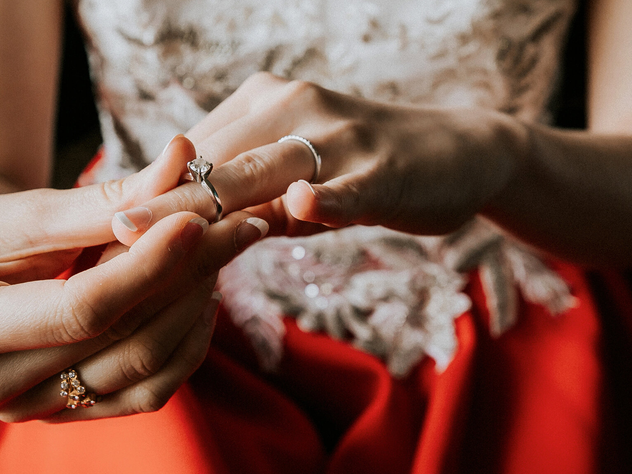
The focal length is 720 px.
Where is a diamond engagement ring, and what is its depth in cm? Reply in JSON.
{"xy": [205, 183], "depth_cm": 24.3}
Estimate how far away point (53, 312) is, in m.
0.228
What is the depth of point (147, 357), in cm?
25.1
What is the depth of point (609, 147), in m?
0.339
